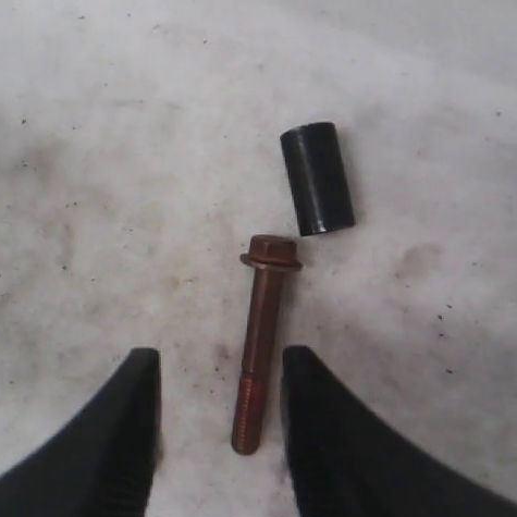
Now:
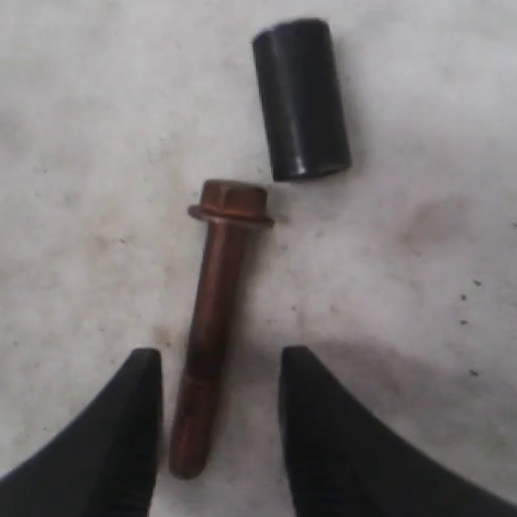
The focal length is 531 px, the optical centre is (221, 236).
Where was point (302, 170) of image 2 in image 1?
[321, 229]
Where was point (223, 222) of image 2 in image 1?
[266, 267]
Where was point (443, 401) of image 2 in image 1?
[429, 391]
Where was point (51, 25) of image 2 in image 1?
[131, 123]
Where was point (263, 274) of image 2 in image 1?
[295, 303]
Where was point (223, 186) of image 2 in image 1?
[265, 241]
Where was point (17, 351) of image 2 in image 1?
[113, 362]
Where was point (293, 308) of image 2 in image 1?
[318, 327]
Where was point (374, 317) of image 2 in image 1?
[377, 332]
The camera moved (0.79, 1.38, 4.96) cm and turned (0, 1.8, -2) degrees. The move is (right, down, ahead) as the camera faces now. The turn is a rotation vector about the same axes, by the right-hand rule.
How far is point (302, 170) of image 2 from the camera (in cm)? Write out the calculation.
In image 1: (321, 229)
Lens distortion: small
Without the rotation = (321, 229) rotated by (0, -1.8, 2) degrees = (304, 232)
Parallax in y = 232 - 170 = 62 px
Pixels from centre = 232 - 236 = -4 px
Depth = (focal length × move down - pixels from centre × move ahead) / parallax = (531 × 1.38 - (-4) × 4.96) / 62 = (732.78 - (-19.84)) / 62 = 752.62 / 62 = 12.1 cm
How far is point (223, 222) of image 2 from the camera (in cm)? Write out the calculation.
In image 1: (266, 267)
Lens distortion: small
Without the rotation = (266, 267) rotated by (0, -1.8, 2) degrees = (248, 268)
Parallax in y = 268 - 222 = 46 px
Pixels from centre = 268 - 236 = 32 px
Depth = (focal length × move down - pixels from centre × move ahead) / parallax = (531 × 1.38 - 32 × 4.96) / 46 = (732.78 - 158.72) / 46 = 574.06 / 46 = 12.5 cm
